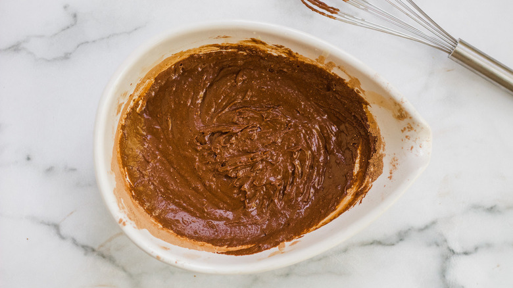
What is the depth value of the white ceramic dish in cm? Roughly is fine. 47 cm
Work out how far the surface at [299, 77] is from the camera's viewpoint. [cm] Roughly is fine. 51 cm
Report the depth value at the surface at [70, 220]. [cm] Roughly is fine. 53 cm
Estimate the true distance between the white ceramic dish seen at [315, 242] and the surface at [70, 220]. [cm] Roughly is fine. 25 cm
